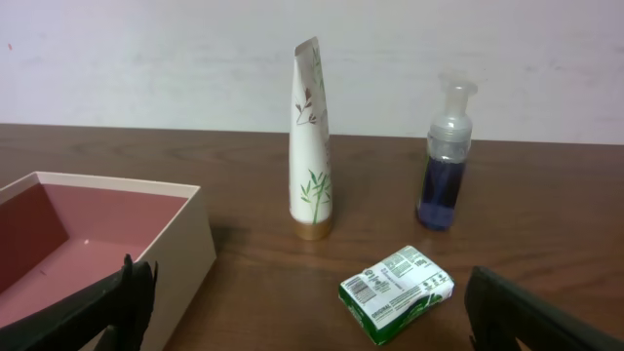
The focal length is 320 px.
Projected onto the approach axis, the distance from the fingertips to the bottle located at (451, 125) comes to 24.8 cm.
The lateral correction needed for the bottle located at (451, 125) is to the right.
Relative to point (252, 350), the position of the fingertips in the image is higher.
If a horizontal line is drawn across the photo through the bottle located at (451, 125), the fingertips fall below it.
